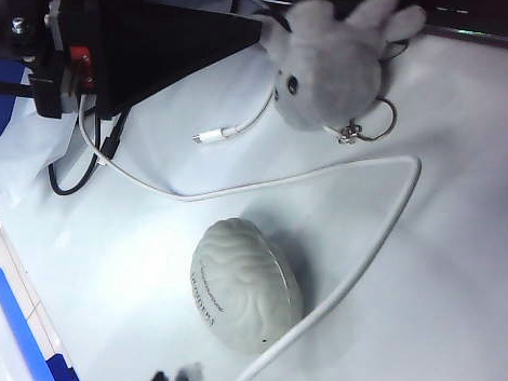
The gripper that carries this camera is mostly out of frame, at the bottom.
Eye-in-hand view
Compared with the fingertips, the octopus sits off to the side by 6.4 cm to the right.
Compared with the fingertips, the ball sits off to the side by 2.0 cm to the right.
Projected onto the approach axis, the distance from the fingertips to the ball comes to 11.8 cm.
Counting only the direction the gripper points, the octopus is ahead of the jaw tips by 18.0 cm.
